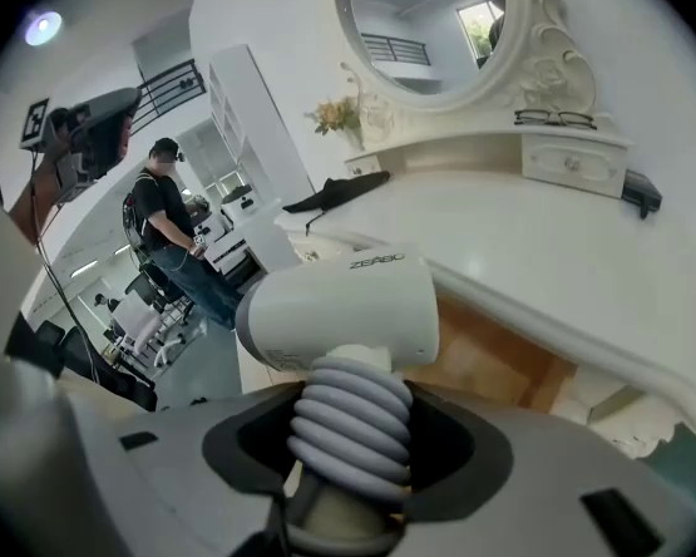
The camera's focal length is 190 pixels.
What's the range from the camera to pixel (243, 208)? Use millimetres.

2168 millimetres

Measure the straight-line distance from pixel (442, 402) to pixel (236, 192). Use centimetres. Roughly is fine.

276 centimetres

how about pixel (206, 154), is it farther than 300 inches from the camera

no

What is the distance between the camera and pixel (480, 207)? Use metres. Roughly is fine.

0.20 metres

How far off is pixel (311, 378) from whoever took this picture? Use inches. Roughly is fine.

3 inches

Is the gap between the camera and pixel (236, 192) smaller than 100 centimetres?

no

